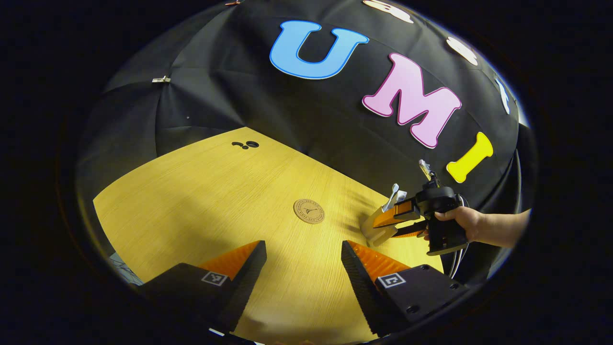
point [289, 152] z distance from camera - 62 cm
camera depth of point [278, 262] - 24 cm
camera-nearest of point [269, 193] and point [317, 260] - point [317, 260]
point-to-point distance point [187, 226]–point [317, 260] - 26 cm
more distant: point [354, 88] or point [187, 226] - point [354, 88]
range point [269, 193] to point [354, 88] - 46 cm
